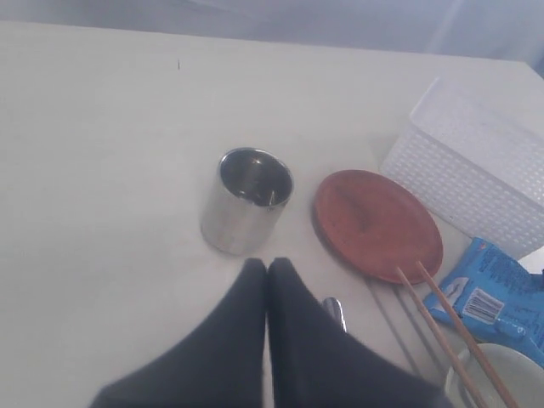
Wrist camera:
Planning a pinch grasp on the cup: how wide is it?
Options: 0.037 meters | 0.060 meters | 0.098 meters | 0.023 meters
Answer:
0.060 meters
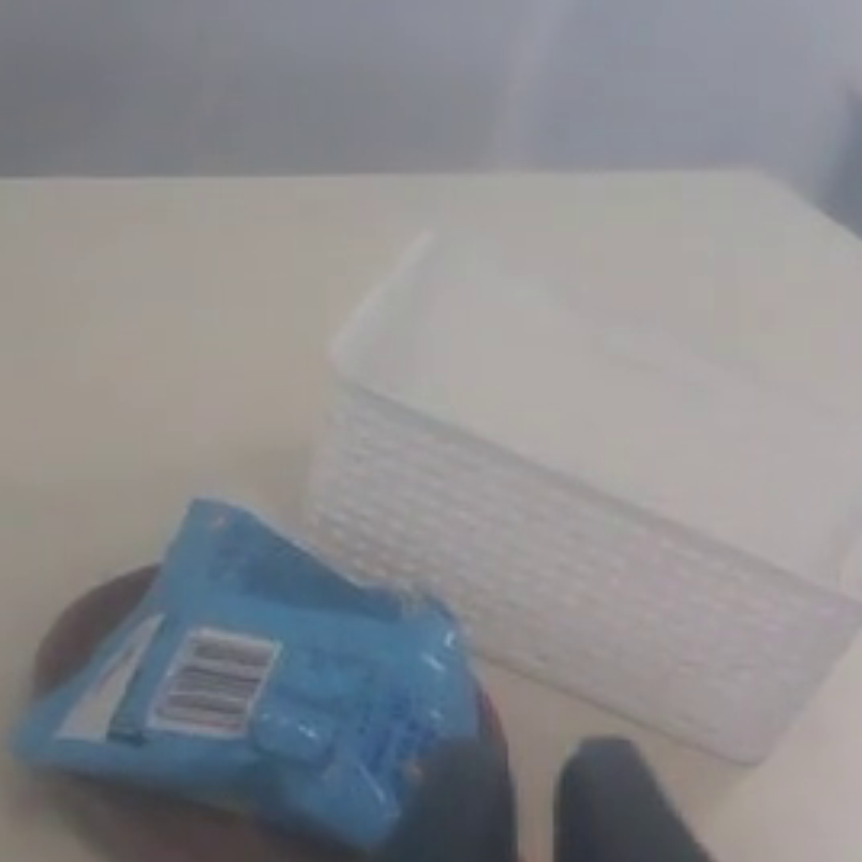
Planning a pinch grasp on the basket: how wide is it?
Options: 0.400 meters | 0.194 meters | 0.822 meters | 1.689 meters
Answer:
0.194 meters
